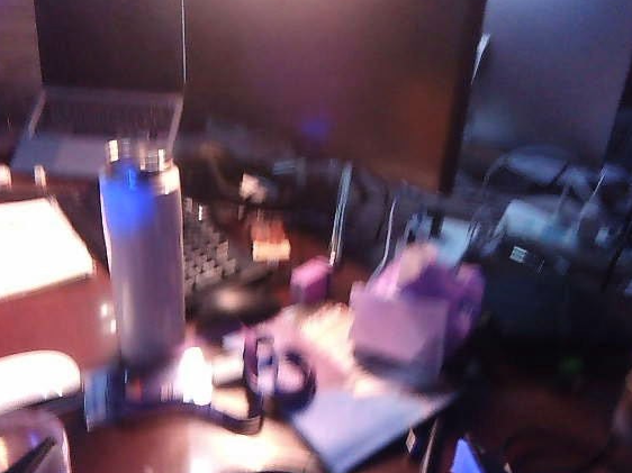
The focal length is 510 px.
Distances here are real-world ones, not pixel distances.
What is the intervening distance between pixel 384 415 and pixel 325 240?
0.390 metres

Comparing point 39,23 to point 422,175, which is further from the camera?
point 39,23

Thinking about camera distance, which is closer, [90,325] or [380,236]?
[90,325]

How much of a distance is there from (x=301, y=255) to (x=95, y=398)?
363 mm

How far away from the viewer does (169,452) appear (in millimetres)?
393

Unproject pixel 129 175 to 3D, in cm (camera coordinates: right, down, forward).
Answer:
(-15.5, -5.1, 42.6)

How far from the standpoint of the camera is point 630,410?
0.423 m

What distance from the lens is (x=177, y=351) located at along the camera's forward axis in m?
0.495

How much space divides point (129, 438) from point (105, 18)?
36.84 inches

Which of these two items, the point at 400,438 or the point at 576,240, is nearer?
the point at 400,438

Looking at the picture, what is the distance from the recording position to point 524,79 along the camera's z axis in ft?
3.493

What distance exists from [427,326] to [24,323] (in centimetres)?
42.1

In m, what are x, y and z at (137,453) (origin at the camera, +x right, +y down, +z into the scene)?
(-0.137, 0.167, 0.390)

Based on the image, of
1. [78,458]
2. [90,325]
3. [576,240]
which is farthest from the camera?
[576,240]

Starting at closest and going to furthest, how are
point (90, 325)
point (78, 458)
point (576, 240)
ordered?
point (78, 458), point (90, 325), point (576, 240)

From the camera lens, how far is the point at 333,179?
90.2 cm

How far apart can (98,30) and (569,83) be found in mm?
947

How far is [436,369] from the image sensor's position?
0.469 meters

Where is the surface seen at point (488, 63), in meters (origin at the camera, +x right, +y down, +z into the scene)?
(0.371, -0.372, 1.119)

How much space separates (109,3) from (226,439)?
0.967 meters

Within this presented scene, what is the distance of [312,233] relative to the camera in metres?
0.814

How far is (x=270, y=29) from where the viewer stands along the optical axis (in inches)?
31.68

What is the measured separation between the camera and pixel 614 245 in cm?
75.8
